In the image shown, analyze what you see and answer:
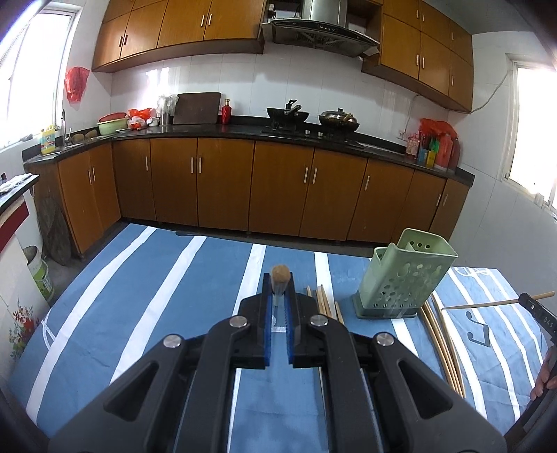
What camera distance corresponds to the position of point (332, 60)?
1.39 m

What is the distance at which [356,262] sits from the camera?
0.43 metres

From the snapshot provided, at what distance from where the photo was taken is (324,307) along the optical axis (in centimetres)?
32.0

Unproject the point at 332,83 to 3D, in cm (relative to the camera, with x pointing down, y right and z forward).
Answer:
(-124.3, 47.4, 150.0)

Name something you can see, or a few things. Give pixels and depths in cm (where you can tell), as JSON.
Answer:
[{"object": "single bamboo chopstick", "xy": [280, 275]}, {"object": "counter", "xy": [157, 286], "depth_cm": 30.3}, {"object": "pale green perforated utensil holder", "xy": [404, 279], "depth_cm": 26.0}]

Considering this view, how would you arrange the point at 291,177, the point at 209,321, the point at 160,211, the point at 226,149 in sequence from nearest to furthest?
the point at 209,321
the point at 226,149
the point at 291,177
the point at 160,211

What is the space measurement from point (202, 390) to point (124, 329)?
0.28 m

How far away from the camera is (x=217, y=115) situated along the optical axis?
1579 millimetres

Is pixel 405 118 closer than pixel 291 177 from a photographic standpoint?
No

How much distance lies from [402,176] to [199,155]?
4.648ft

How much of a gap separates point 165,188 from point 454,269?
1.66 metres

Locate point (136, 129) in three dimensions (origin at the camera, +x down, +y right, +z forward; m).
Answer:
(-0.823, -1.191, 1.380)

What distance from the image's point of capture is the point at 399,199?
1.43 m

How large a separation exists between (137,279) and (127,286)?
25 mm

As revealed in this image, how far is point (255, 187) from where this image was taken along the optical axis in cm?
139.2

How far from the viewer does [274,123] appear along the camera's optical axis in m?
1.46

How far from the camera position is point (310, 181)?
137.4 centimetres

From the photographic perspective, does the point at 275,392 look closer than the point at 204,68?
Yes
